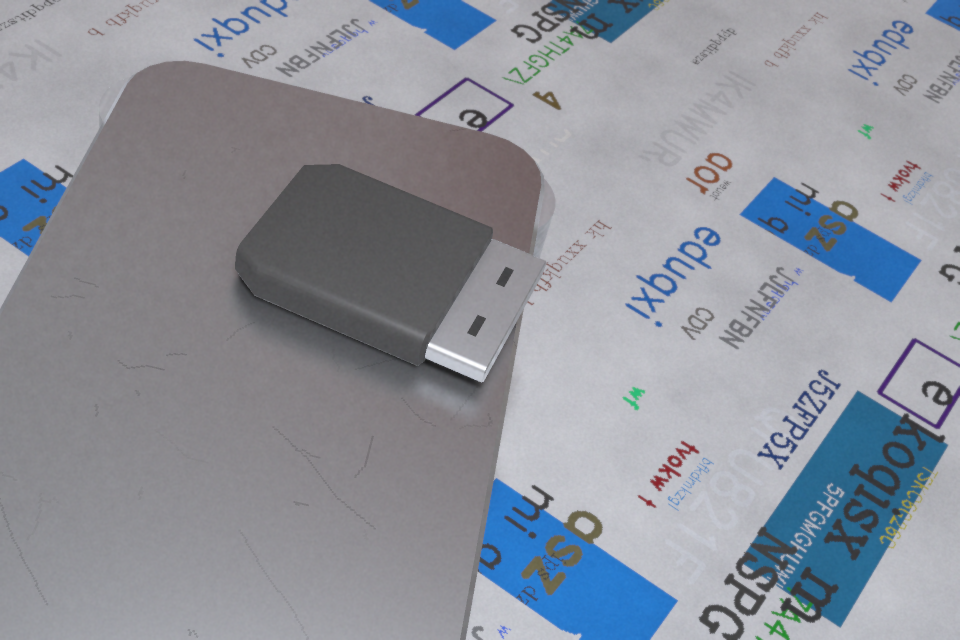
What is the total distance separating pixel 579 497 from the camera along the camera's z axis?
0.461 meters

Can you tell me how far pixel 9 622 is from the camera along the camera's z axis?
0.698ft

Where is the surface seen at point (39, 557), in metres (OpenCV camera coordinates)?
(-0.069, 0.037, 0.221)

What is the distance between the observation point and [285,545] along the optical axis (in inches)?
9.11

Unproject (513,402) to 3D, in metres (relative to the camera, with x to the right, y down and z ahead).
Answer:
(0.011, 0.028, 0.484)

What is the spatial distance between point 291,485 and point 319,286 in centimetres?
4.0

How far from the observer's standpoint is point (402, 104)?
1.915ft

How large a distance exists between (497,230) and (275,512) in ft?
0.281

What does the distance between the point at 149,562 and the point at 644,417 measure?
288 millimetres

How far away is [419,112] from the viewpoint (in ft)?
1.910

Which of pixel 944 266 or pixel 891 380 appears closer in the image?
pixel 891 380

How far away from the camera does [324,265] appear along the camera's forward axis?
265mm

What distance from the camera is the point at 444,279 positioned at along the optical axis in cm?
26.8

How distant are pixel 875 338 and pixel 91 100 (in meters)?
0.316

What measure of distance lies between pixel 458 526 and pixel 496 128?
36.3 centimetres

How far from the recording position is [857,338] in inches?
21.22

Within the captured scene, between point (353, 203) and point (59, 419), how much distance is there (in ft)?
0.236

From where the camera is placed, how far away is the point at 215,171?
289 mm

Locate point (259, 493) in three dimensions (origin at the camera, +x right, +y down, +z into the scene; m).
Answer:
(-0.037, 0.029, 0.237)

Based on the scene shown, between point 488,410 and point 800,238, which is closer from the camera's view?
point 488,410

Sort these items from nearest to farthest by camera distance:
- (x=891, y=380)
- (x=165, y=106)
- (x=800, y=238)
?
(x=165, y=106) → (x=891, y=380) → (x=800, y=238)

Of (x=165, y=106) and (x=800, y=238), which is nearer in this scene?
(x=165, y=106)

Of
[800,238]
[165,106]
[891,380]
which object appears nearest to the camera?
[165,106]
